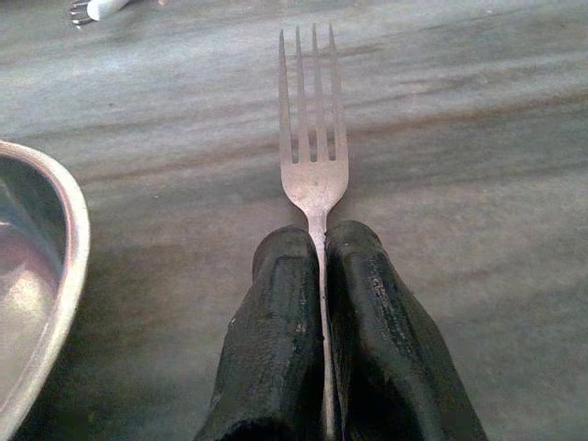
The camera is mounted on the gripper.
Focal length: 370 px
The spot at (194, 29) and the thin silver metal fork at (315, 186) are one hundred sixty-four millimetres apart.
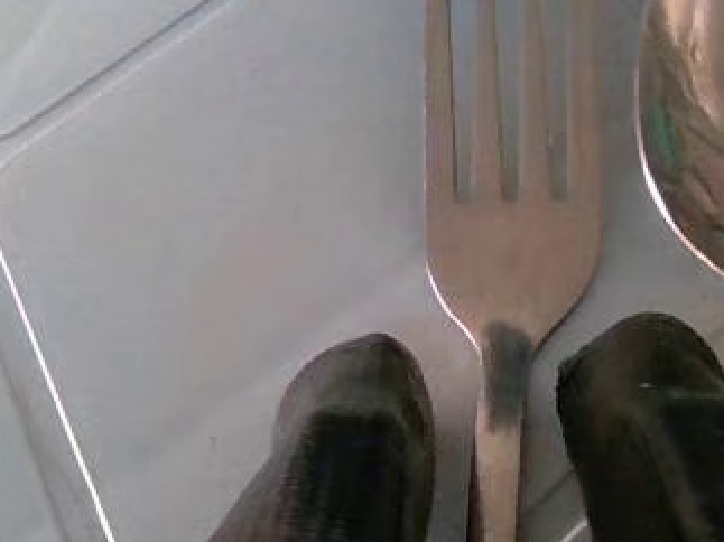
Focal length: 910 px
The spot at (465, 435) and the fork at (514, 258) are twenty-three millimetres apart.
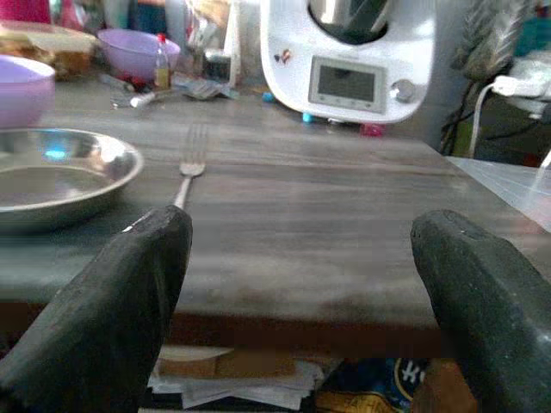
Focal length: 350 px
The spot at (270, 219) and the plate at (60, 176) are one hundred sixty-two millimetres apart.
